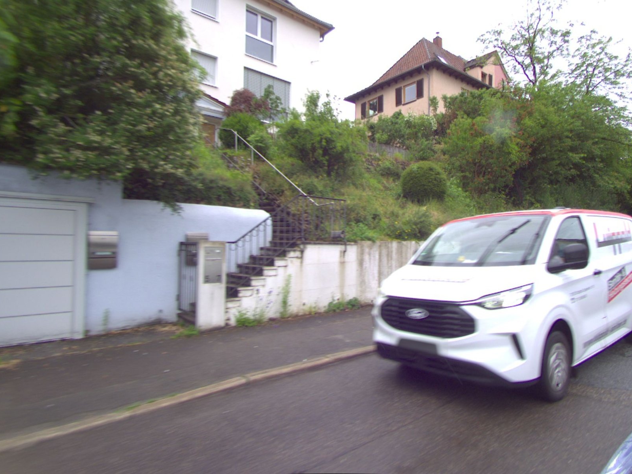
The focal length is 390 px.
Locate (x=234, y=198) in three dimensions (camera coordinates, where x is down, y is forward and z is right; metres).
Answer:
(-0.82, 8.66, -1.78)

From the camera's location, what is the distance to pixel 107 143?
5702mm

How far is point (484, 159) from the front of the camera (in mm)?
13533

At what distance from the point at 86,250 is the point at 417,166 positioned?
9377 millimetres

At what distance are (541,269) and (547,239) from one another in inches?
17.7

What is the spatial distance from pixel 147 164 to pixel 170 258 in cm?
175

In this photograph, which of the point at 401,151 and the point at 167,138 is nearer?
the point at 167,138

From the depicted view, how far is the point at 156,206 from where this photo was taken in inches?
291

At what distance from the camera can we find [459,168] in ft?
51.8

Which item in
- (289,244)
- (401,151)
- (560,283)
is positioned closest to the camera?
(560,283)

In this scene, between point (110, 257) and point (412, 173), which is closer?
point (110, 257)

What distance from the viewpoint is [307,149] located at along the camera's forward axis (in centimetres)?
1195

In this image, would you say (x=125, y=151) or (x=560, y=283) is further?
(x=125, y=151)

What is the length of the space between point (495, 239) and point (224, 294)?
4.51 meters

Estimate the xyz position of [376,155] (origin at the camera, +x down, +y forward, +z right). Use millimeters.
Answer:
(-3027, 15011, 2335)

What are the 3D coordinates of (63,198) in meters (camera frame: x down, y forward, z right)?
(-0.58, 6.39, -3.97)

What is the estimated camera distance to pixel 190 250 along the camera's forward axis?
7139 millimetres

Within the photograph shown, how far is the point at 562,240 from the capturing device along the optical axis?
409 cm

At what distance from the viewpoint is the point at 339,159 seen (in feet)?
36.5

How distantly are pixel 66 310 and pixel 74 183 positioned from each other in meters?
1.96

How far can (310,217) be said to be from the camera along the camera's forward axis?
7.95 meters

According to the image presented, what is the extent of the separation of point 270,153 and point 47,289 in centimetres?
856

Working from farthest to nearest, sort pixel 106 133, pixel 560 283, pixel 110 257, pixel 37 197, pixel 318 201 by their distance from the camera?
pixel 318 201
pixel 110 257
pixel 37 197
pixel 106 133
pixel 560 283
